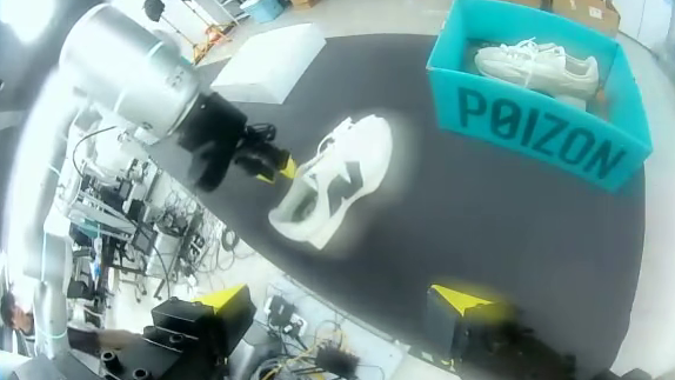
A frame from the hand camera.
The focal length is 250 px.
Input: Seen from the camera, which direction should I sweep my arm to get from the shoe over to the shoebox: left or right?
Output: Right.
Input: With a barrier placed midway between the shoe and the shoebox, which side of it in the image, right or left, would the arm reach to grab the shoe?
Output: Left.
